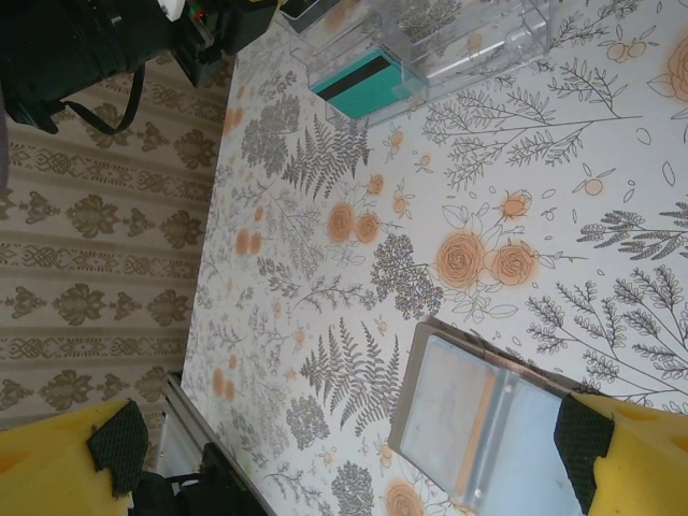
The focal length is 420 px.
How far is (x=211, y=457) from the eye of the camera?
1.860ft

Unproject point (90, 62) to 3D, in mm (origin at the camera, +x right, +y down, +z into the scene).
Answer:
(-155, -117, 250)

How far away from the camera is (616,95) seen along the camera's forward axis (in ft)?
0.76

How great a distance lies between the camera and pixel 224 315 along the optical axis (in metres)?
0.60

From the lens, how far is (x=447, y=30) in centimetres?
33.2

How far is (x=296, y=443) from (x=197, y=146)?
1.730ft

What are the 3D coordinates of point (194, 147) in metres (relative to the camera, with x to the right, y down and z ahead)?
(-0.266, -0.190, 0.725)

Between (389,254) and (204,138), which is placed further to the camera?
(204,138)

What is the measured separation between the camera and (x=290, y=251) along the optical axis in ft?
1.57

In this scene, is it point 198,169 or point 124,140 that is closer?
point 124,140

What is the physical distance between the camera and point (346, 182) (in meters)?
0.41

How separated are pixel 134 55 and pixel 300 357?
30.7 cm

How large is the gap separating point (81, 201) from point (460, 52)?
588 mm

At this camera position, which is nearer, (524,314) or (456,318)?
(524,314)

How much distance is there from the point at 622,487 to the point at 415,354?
243 millimetres

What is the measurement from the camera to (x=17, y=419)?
0.63 m

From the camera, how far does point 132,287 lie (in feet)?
2.29
